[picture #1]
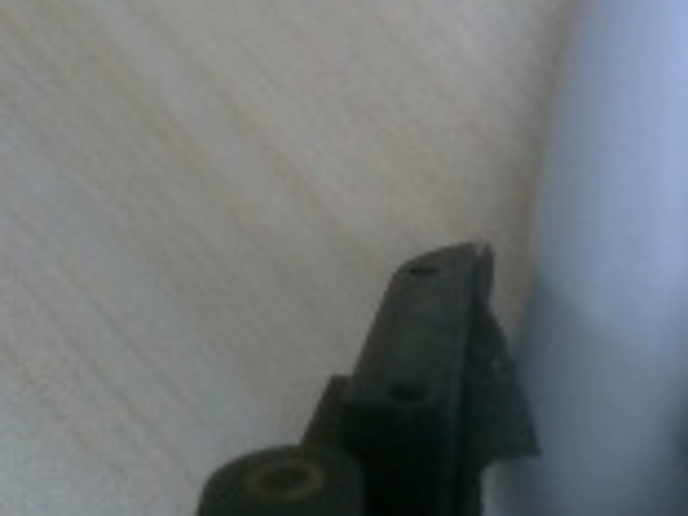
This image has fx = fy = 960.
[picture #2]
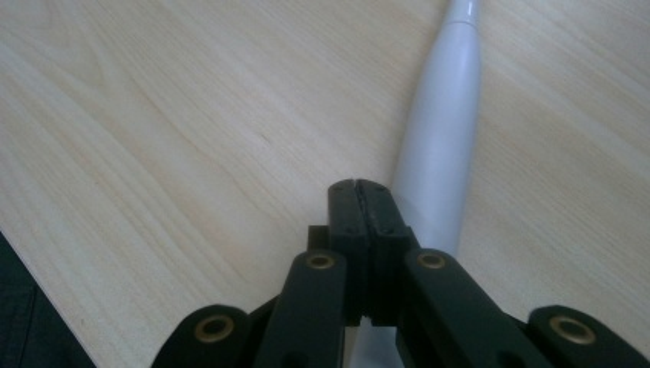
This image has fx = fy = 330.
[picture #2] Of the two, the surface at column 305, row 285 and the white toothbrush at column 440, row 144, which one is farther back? The white toothbrush at column 440, row 144.
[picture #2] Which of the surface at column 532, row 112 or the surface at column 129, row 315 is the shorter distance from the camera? The surface at column 129, row 315.
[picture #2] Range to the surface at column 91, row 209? 5.0 in.
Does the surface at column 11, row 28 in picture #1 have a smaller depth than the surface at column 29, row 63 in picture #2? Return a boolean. True
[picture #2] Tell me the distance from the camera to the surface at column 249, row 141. 5.4 in.
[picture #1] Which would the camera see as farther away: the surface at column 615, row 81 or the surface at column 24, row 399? The surface at column 24, row 399.
